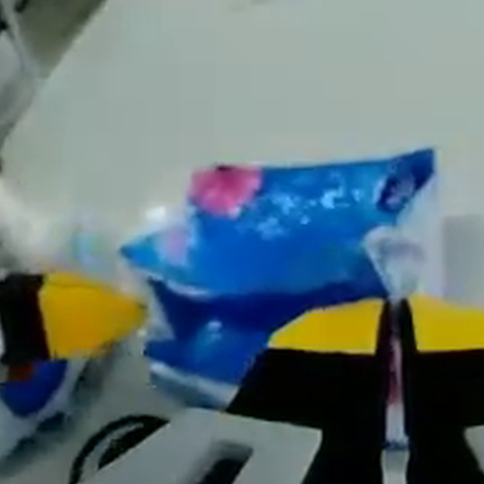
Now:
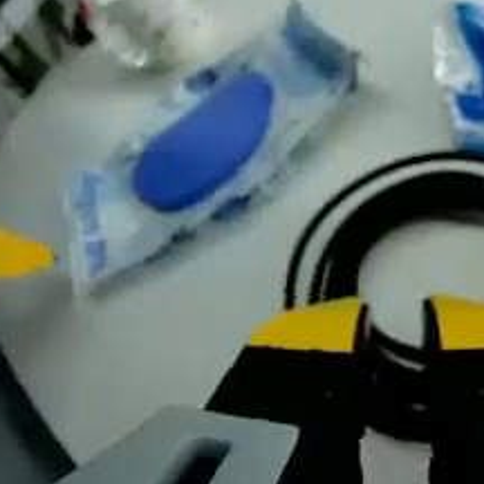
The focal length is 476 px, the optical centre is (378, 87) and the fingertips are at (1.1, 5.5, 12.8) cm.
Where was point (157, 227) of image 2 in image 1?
[14, 428]
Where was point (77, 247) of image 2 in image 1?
out of view
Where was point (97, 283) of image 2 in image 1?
out of view
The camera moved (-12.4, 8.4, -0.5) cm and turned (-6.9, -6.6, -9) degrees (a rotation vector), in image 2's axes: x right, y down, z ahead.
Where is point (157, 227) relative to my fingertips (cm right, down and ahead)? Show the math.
Same point in image 1: (14, 428)
Lens distortion: too large to triangulate
Estimated depth ≈ 23.5 cm
Right of the camera ≈ -12.2 cm
Down from the camera ≈ 7.8 cm
From the fingertips = (right, down, depth) - fingertips = (-12.2, 7.8, 23.5) - (1.1, 5.5, 12.8) = (-13.3, 2.3, 10.7) cm
Between the fingers? no
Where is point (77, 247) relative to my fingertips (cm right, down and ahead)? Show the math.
Same point in image 1: out of view, so can't triangulate
Estimated depth ≈ 23.1 cm
Right of the camera ≈ -18.0 cm
Down from the camera ≈ 9.6 cm
From the fingertips = (right, down, depth) - fingertips = (-18.0, 9.6, 23.1) - (1.1, 5.5, 12.8) = (-19.1, 4.1, 10.3) cm
Between the fingers? no
